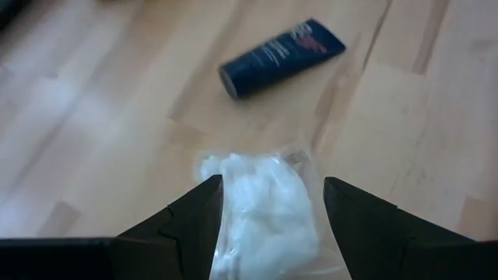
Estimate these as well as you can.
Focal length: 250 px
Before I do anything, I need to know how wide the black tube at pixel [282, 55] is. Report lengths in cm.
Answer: 3.3 cm.
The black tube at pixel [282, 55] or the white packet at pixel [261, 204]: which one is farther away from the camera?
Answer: The black tube.
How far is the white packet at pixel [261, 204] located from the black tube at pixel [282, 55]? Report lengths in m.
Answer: 0.111 m.
